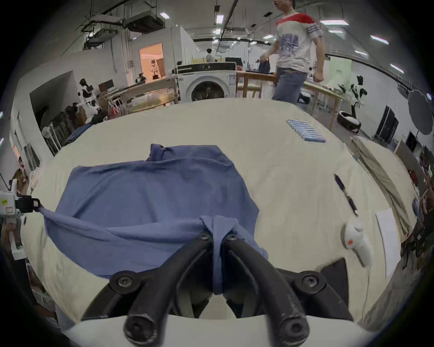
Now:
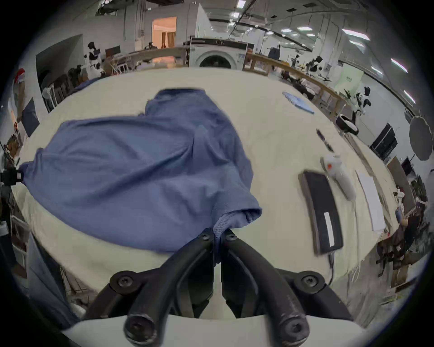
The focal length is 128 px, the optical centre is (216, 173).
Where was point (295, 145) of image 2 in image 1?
[314, 224]
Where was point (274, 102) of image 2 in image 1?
[282, 148]
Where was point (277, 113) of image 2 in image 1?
[290, 168]
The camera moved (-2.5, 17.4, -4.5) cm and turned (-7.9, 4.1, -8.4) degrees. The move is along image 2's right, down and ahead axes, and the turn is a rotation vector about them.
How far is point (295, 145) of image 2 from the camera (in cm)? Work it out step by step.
Same point in image 1: (314, 224)
Lens distortion: too large to triangulate
Estimated depth ≈ 27.8 cm
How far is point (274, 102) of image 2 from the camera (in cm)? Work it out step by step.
Same point in image 1: (282, 148)
Lens distortion: too large to triangulate
Estimated depth ≈ 42.6 cm
